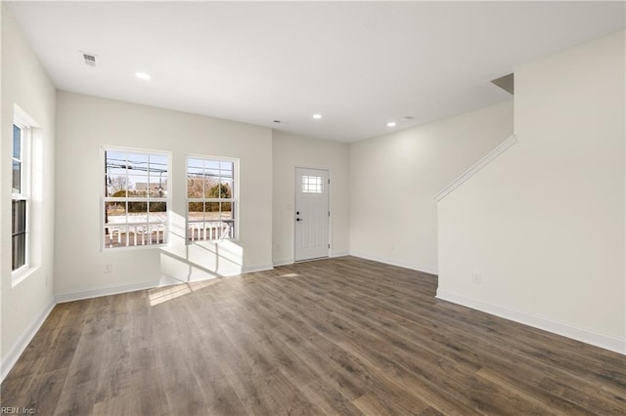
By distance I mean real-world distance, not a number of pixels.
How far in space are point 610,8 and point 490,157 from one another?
4.88ft

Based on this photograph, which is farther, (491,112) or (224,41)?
(491,112)

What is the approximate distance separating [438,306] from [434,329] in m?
0.74

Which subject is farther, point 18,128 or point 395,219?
point 395,219

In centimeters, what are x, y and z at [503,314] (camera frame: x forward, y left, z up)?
(314, -217, -122)

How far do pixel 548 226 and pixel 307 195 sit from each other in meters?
4.34

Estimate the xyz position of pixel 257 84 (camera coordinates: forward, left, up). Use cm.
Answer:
(347, 69, 156)

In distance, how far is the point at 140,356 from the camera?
7.66 feet

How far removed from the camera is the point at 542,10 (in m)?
2.17

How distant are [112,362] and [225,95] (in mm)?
3250

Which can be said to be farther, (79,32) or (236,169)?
(236,169)

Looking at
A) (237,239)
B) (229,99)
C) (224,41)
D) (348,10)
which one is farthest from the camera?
(237,239)

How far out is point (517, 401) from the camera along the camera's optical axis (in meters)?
1.79

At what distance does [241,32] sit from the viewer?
8.00ft

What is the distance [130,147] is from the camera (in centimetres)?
409

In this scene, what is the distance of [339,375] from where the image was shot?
2.07 meters

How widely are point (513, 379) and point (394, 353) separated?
2.76 ft

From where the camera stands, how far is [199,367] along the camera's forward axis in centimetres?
218

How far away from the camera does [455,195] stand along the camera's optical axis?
3.63 m

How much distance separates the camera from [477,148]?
4.50 metres

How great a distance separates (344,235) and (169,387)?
5.31 metres

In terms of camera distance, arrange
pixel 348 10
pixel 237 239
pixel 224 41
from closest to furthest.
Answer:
pixel 348 10 → pixel 224 41 → pixel 237 239

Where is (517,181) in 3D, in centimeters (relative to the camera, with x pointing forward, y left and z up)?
(306, -227, 30)
